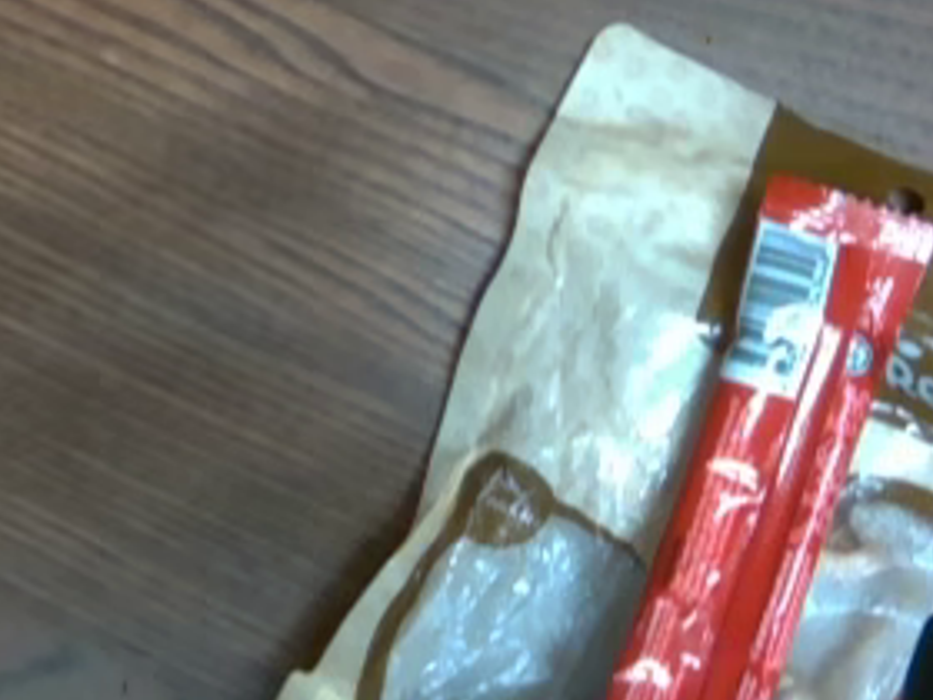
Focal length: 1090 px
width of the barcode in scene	1.5 cm
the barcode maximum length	3.2 cm
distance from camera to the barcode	21.3 cm
